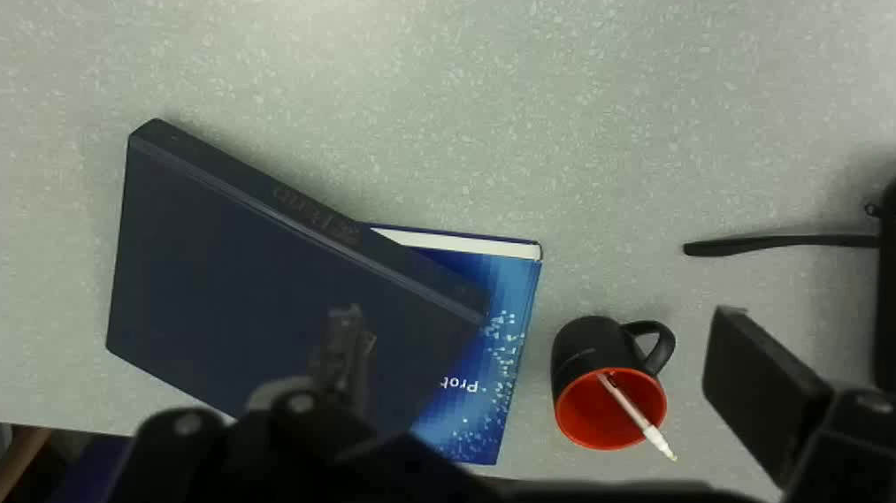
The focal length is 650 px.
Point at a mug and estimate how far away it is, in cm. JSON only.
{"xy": [595, 347], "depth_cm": 53.9}
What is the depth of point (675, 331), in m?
0.594
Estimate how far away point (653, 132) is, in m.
0.502
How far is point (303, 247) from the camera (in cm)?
48.5
